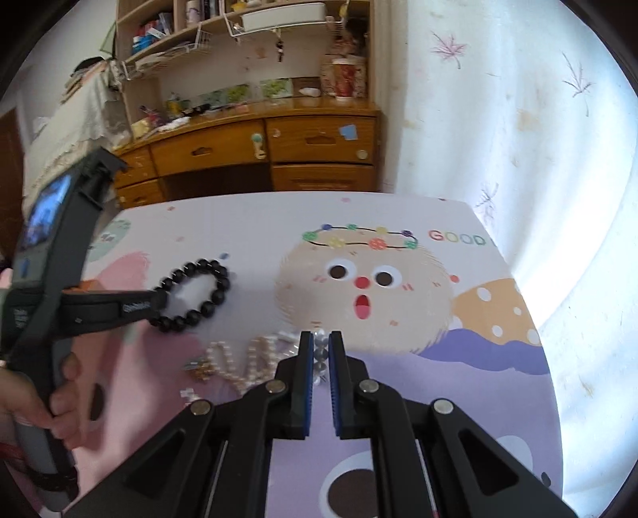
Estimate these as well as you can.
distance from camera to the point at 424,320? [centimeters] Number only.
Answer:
19.5
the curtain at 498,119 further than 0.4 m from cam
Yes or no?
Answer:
No.
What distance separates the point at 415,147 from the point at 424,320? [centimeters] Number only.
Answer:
31.0
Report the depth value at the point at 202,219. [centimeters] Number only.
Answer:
32.0
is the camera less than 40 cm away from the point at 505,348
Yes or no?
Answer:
Yes.
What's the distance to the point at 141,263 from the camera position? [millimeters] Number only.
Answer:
263
